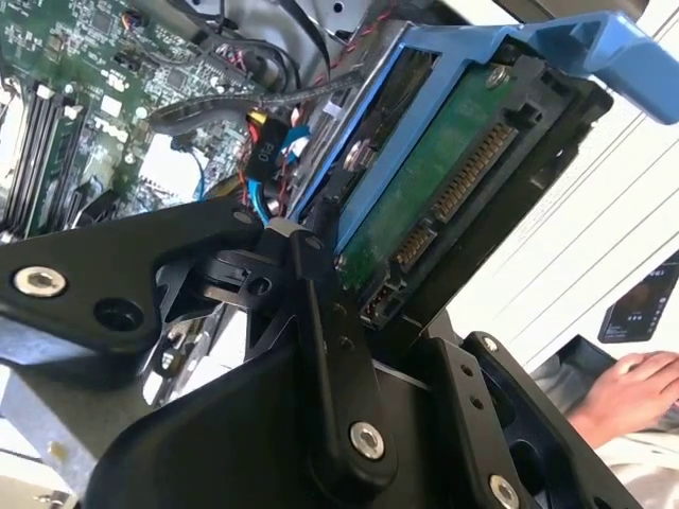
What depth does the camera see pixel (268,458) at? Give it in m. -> It's roughly 0.064 meters from the lens.
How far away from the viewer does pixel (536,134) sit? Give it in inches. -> Close to 3.5 inches.
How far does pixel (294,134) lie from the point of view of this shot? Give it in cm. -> Its depth is about 25.4 centimeters.
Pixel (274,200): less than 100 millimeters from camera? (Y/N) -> N
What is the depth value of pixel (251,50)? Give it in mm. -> I'd say 297 millimeters.
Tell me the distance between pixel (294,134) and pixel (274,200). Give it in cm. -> Just about 5.5 centimeters.
